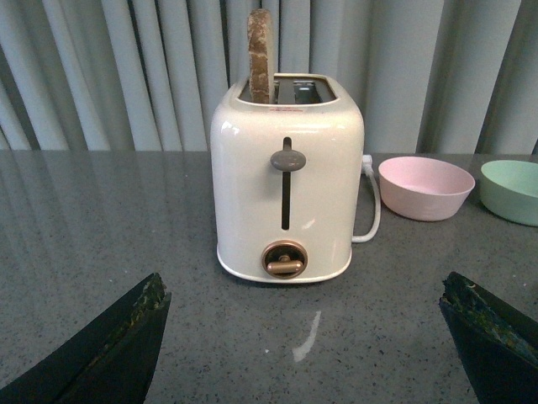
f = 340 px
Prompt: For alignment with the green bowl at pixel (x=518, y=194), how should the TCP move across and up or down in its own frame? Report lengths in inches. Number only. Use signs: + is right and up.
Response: +11.1, -4.4

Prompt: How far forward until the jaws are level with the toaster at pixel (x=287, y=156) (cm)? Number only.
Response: 13.3

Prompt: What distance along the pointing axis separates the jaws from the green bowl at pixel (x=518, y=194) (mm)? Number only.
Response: 266

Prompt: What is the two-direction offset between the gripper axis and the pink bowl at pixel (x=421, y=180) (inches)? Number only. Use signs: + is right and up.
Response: +8.4, -5.5

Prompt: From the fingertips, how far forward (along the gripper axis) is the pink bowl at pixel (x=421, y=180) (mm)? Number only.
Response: 360

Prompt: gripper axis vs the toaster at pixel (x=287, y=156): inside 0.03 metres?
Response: yes

